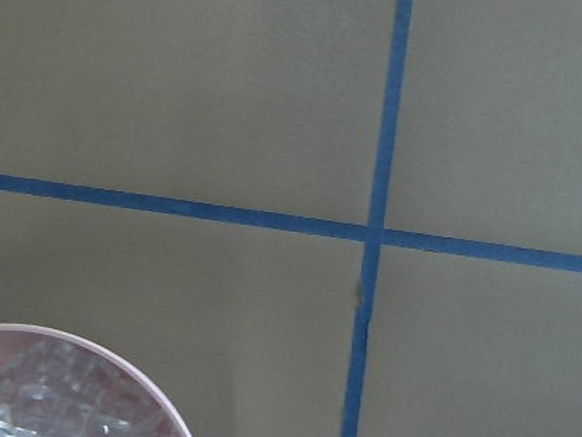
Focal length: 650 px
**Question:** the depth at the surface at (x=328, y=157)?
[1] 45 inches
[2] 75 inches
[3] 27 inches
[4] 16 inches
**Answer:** [4] 16 inches

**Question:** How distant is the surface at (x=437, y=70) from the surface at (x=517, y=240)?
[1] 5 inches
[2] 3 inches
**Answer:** [1] 5 inches

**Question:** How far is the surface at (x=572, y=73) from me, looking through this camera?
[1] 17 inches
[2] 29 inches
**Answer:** [1] 17 inches

